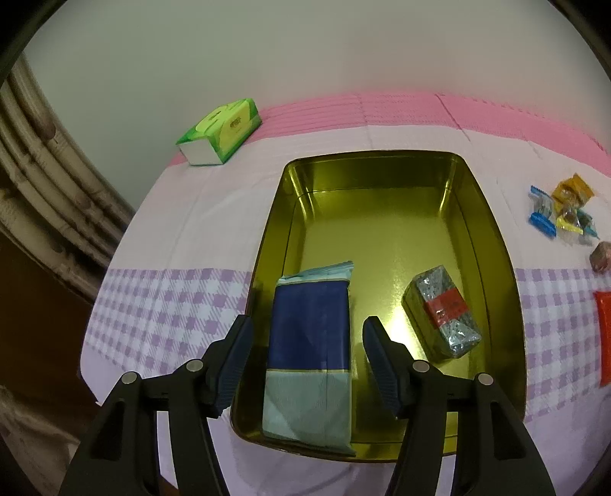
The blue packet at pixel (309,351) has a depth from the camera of 13.0 cm.
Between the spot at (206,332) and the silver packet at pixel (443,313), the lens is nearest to the silver packet at pixel (443,313).
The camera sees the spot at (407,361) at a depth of 7.8 cm.
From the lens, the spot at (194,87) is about 39.1 cm away.
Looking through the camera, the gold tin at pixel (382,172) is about 21.9 cm away.
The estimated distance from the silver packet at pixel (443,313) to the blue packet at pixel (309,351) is 8.6 cm.
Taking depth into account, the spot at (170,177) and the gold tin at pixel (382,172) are 40.0 cm apart.
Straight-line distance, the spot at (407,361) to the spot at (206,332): 18.1 cm.
